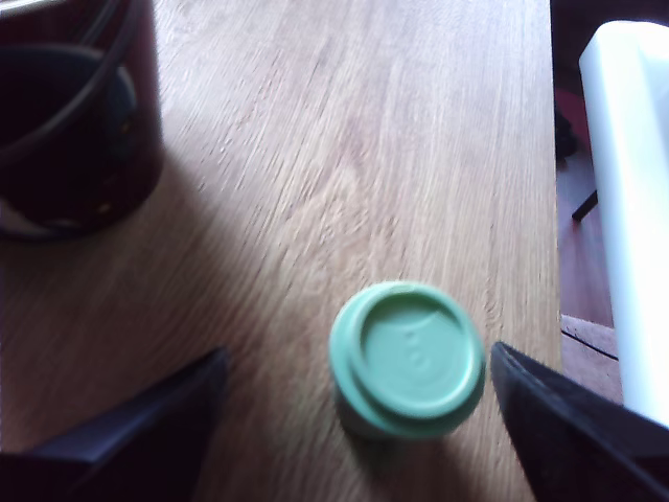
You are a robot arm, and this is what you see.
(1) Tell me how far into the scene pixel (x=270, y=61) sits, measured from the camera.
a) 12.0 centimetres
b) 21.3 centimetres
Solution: b)
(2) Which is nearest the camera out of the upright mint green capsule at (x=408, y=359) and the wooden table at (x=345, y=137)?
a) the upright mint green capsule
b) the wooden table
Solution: a)
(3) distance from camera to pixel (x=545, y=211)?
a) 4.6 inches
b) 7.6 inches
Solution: b)
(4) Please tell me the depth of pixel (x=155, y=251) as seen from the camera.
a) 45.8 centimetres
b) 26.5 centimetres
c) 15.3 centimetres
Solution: c)
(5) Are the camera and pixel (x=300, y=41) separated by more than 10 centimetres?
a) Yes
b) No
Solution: a)
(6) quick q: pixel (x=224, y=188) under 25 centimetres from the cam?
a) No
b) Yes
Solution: b)
